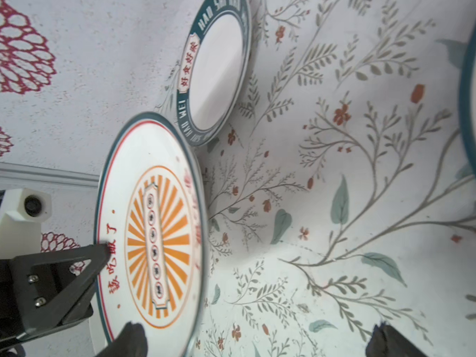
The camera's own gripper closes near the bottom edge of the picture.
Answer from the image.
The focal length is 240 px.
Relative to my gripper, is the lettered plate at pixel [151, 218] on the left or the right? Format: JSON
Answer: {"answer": "left"}
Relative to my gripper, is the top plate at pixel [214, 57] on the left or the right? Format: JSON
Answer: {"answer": "left"}
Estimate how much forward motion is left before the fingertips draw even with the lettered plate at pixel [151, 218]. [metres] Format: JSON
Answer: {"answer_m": 0.092}
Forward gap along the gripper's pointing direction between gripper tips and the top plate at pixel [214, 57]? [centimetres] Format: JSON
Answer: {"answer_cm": 29.1}
